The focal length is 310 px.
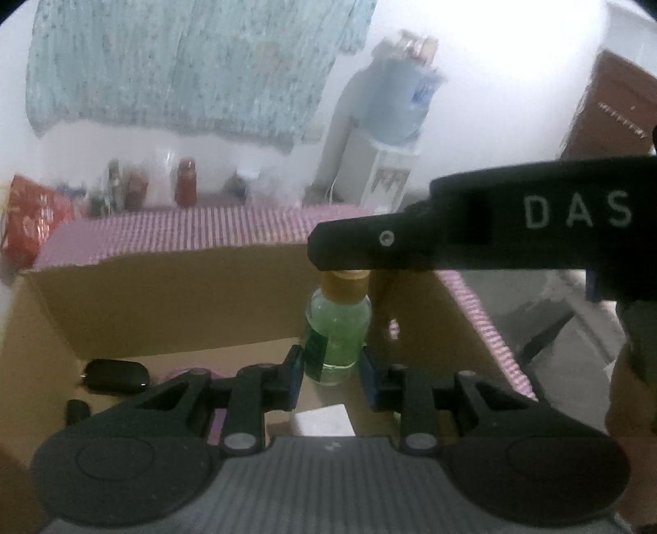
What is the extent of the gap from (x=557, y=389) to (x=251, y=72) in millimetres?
1378

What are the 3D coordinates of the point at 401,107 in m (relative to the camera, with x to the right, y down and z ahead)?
(0.291, -0.717, 1.084)

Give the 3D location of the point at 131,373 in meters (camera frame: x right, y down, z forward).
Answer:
(-0.160, 0.072, 0.201)

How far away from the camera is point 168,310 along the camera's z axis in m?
0.202

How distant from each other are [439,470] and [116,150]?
1.358 m

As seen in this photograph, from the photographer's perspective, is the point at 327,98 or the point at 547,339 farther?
the point at 327,98

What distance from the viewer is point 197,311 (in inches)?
8.42

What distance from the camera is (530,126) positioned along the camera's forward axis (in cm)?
163.2

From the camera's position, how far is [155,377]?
214 millimetres

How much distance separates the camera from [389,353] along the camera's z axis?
260mm

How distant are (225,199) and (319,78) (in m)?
0.697

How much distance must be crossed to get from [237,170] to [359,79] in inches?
26.85

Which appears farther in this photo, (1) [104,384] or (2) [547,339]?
(2) [547,339]

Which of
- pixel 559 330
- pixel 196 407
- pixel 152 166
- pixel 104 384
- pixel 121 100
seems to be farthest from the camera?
pixel 152 166

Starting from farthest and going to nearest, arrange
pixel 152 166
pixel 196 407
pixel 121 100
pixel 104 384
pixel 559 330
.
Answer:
pixel 152 166 > pixel 121 100 > pixel 559 330 > pixel 104 384 > pixel 196 407

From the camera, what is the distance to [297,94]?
108.7 cm

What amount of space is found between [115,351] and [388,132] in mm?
1267

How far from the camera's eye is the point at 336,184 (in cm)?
151.9

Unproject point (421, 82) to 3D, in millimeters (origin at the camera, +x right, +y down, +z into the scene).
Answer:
(362, -798, 995)

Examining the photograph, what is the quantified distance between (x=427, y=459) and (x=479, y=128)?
197.9cm

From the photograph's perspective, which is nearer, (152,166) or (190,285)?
(190,285)

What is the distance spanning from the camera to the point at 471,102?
4.529 feet

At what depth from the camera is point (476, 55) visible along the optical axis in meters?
1.149
